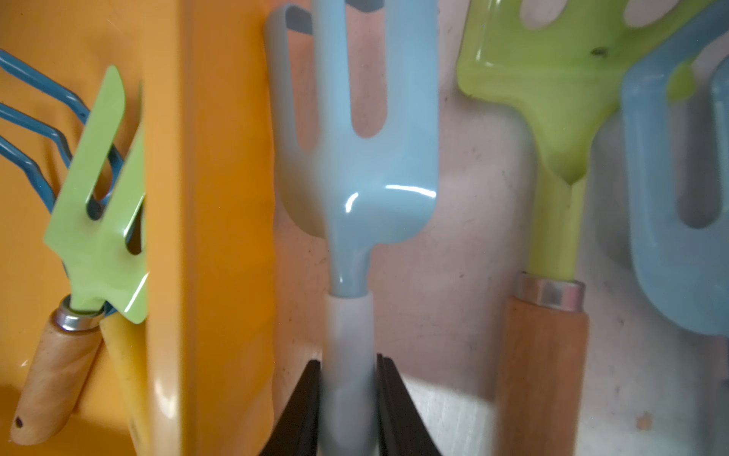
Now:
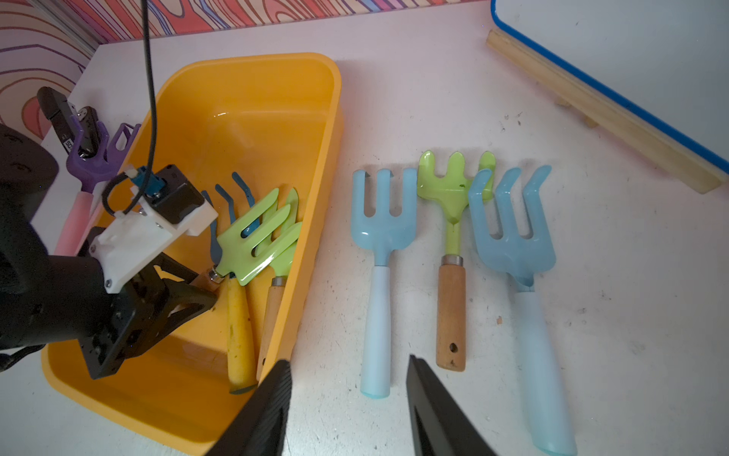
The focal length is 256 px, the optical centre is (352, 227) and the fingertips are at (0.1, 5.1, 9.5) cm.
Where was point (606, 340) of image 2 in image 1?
out of view
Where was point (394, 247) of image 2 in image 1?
[378, 239]
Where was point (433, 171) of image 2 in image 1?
[518, 10]
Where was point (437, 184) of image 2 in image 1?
[519, 50]
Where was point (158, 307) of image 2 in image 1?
out of view
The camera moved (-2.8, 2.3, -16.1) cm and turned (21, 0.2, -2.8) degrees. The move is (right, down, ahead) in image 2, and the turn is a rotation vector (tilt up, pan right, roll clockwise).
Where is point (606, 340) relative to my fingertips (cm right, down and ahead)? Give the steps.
Match in image 1: out of view, so can't triangulate
Depth by eye ≈ 20.2 cm
Right of the camera ≈ 20.2 cm
Down from the camera ≈ 8.4 cm
From the fingertips = (right, down, depth) − fingertips = (20.2, 8.4, 20.2) − (0.1, 5.1, 9.5) = (20.1, 3.3, 10.7) cm
Is that point where the fingertips would close? no
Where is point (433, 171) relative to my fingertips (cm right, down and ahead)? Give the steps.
Match in image 1: (518, 10)
Lens distortion: small
Without the rotation = (518, 10) rotated by (-21, -0.2, 2.8) degrees = (492, 144)
Parallax in x = 492 − 433 = 59 px
Pixels from centre = 492 − 352 = 140 px
Depth = (focal length × move right − pixels from centre × move ahead) / parallax = (256 × (-2.8) − 140 × (-16.1)) / 59 = (-716.8 − (-2254)) / 59 = 1537.2 / 59 = 26.1 cm
Right of the camera ≈ 8.3 cm
Down from the camera ≈ -5.2 cm
From the fingertips = (right, down, depth) − fingertips = (8.3, -5.2, 26.1) − (0.1, 5.1, 9.5) = (8.2, -10.3, 16.6) cm
Is that point where the fingertips would close? no
